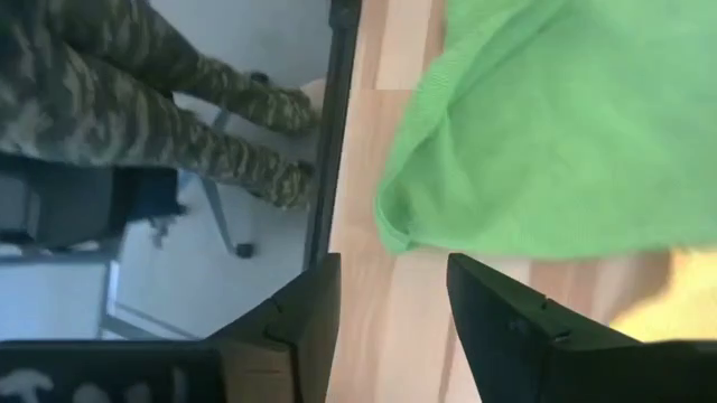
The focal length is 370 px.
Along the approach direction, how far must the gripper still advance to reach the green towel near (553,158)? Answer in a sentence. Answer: Along where the gripper points, the separation between its tips and the green towel is 12.2 cm.
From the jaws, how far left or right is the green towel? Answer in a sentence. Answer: To be in line with the green towel, the fingertips should slide 10.8 cm right.
